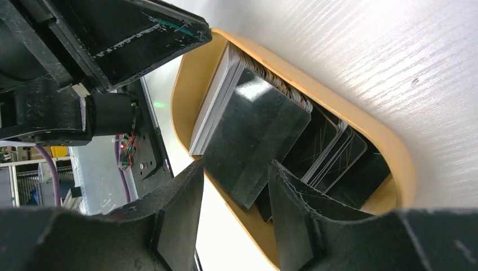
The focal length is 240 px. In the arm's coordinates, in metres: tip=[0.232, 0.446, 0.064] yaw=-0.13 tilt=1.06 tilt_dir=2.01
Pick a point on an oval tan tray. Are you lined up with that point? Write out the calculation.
Oval tan tray: at (190, 96)
Where the gripper would land if lowered straight down: (252, 160)
Gap right in the picture ≈ -0.077 m
Gap up in the picture ≈ 0.047 m
Picture right, in the arm's axes = (cos(yaw), sin(yaw)) = (cos(-0.13), sin(-0.13)) = (0.992, -0.130)
Picture up, in the arm's axes = (-sin(yaw), cos(yaw)) = (0.130, 0.992)
Move = gap right · picture right + gap up · picture up = -0.077 · (0.992, -0.130) + 0.047 · (0.130, 0.992) = (-0.070, 0.057) m
Goal = tip + move = (0.232, 0.446) + (-0.070, 0.057) = (0.162, 0.503) m
Distance to move = √((-0.070)² + 0.057²) = 0.090 m
Lined up (within 0.02 m)? 0.090 ≥ 0.02, so no
